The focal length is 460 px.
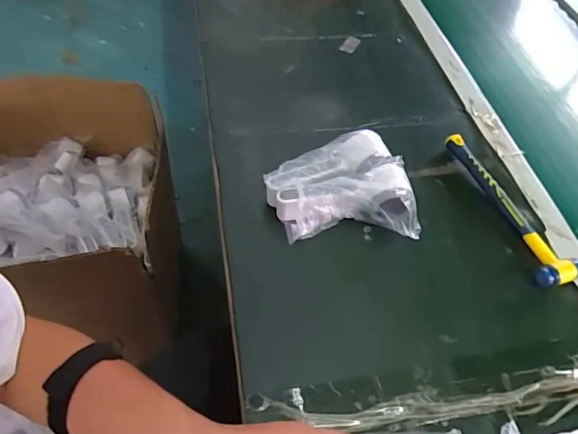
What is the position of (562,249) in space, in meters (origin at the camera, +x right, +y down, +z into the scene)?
(0.337, 0.040, 0.567)

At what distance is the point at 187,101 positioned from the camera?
1.707 m

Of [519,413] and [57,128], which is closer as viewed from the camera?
[519,413]

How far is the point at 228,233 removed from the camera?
0.580m

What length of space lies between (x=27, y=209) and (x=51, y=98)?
0.963 feet

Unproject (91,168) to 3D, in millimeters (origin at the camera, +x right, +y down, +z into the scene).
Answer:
(-441, -109, 1015)

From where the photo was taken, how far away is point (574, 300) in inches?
20.83

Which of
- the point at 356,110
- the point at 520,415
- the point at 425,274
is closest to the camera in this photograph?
the point at 520,415

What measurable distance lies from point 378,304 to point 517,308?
155 mm

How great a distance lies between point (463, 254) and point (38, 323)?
18.27 inches

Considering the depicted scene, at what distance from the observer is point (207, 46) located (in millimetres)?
812

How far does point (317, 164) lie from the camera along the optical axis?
1.879ft

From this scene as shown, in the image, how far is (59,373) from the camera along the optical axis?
37.6 centimetres

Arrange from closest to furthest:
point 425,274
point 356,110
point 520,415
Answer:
point 520,415
point 425,274
point 356,110

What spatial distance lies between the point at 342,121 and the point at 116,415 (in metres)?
0.518

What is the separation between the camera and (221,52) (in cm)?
81.9

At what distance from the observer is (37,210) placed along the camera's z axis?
0.823 m

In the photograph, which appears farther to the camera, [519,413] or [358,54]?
[358,54]

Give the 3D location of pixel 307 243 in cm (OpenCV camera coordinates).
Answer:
(2.3, 3.3, 56.9)

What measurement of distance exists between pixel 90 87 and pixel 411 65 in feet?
2.183

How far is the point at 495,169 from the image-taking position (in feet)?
2.108

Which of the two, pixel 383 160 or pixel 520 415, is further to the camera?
pixel 383 160

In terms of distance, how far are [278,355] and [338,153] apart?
25.7 centimetres
